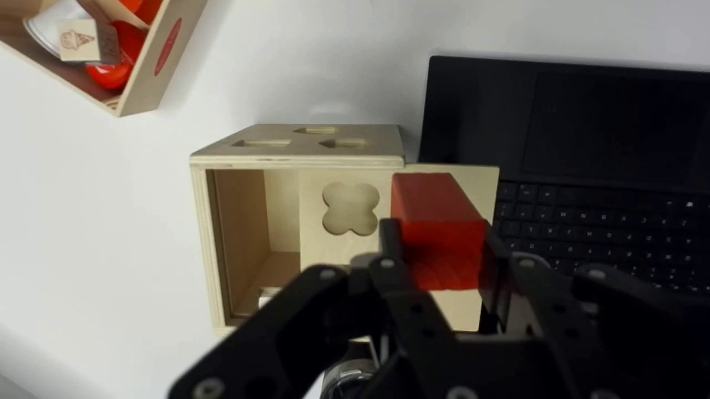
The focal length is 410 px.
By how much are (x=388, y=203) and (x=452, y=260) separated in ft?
0.424

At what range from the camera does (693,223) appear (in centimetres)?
38.5

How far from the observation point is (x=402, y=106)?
37.6 cm

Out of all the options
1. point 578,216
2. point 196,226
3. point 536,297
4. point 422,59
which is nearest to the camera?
point 536,297

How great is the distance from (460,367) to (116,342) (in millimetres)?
529

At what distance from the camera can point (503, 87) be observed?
360 mm

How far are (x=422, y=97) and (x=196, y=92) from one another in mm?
212

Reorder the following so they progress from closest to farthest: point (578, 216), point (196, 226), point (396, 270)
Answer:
1. point (396, 270)
2. point (578, 216)
3. point (196, 226)

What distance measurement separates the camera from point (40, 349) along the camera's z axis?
0.497m

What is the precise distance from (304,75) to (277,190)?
0.115 metres

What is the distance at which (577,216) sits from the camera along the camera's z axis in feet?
1.284

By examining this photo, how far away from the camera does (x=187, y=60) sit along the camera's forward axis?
1.231 ft

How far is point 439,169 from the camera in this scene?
10.49 inches

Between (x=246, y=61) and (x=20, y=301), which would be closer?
(x=246, y=61)

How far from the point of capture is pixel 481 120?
0.369 meters

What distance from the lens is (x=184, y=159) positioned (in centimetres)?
40.6

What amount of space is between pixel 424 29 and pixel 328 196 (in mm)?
181

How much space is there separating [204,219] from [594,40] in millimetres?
348

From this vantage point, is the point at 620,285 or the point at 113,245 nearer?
the point at 620,285

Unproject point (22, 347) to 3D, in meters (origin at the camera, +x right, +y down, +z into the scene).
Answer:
(-0.411, 0.179, 0.499)

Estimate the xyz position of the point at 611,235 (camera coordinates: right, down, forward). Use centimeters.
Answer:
(24.5, 3.3, 39.5)

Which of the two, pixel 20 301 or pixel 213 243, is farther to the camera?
pixel 20 301

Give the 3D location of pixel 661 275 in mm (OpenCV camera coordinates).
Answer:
(300, 73, 403)
